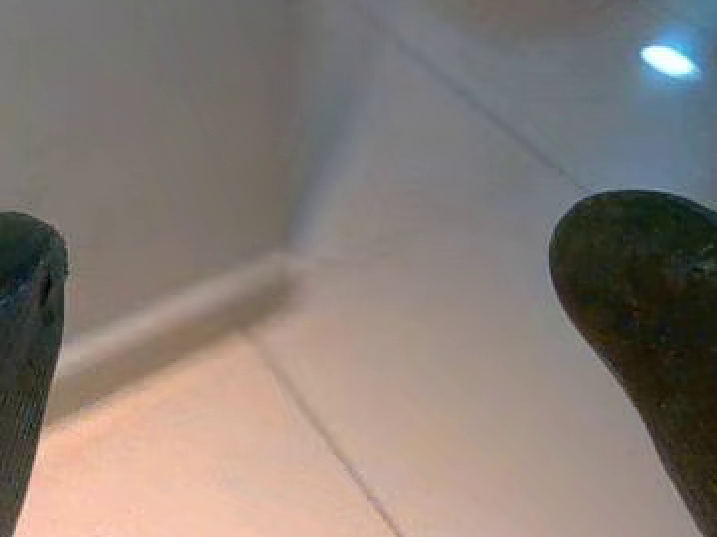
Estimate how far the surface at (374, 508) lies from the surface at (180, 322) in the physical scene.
It comes to 10.4 inches.
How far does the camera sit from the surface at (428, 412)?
The depth is 34.3 inches.
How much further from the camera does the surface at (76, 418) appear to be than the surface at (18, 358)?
My estimate is 28.7 inches.
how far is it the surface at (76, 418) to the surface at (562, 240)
I'd say 31.0 inches.
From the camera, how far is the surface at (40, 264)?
3.4 inches from the camera.
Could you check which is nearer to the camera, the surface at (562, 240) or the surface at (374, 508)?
The surface at (562, 240) is closest.
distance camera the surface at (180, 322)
I'd estimate 32.6 inches.
